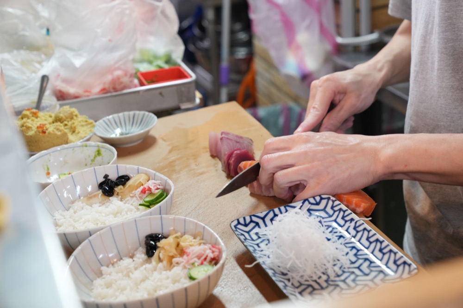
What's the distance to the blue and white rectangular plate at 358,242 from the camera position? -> Roughly 76.8 cm.
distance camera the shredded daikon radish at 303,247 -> Depth: 73.4 cm.
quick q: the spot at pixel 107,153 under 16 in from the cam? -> No.
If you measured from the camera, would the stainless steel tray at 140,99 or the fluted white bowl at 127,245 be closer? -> Going with the fluted white bowl.
